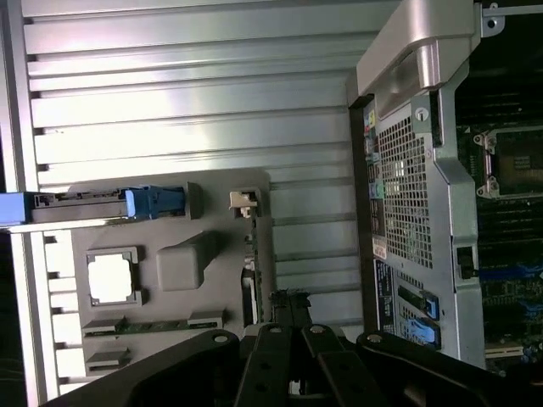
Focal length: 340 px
The spot at [320, 80] is at a depth of 363 mm.
The camera is separated from the spot at [506, 261] by 354 mm.
The estimated depth of the spot at [272, 75] from the camera is 363 mm.
Looking through the camera, the spot at [260, 175] is about 364 mm away.
